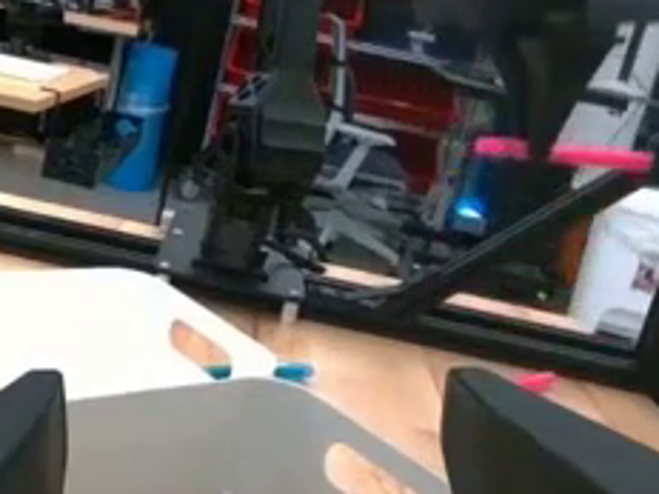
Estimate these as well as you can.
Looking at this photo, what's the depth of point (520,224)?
About 78.1 cm.
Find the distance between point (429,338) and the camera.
79.2 cm from the camera.
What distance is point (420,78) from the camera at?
I'd say 453.6 cm.
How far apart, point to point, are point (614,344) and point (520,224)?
I'd say 16.0 cm.
